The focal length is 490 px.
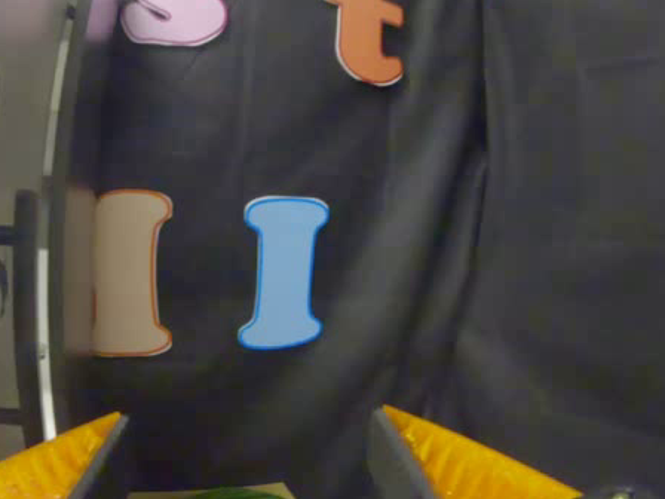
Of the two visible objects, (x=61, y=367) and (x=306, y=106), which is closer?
(x=61, y=367)

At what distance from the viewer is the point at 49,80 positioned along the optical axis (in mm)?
339

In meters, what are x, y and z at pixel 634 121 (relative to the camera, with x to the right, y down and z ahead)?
(0.578, -0.252, 0.734)

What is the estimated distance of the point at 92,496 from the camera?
0.097 m

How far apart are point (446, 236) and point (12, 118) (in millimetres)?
917

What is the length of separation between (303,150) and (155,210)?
0.304m

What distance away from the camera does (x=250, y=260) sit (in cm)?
84.2

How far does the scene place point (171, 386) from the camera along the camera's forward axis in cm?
79.5

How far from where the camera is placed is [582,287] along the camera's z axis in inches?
32.25

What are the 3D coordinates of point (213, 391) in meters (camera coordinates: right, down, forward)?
(-0.213, 0.304, 0.833)

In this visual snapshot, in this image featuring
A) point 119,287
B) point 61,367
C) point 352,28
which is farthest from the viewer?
point 352,28

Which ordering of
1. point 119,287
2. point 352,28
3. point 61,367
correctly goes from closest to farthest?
point 61,367 → point 119,287 → point 352,28

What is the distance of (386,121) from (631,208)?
53.1cm

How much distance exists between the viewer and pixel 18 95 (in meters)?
0.240

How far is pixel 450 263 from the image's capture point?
1.034 meters

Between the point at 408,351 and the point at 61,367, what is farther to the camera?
the point at 408,351

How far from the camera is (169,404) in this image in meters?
0.797

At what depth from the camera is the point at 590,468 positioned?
28.21 inches

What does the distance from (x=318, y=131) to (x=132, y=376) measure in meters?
0.619

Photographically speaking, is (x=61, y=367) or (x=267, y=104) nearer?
(x=61, y=367)

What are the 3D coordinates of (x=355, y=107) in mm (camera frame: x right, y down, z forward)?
(53, -320, 916)

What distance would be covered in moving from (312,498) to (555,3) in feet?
4.526

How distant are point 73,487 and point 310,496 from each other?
1.031 meters
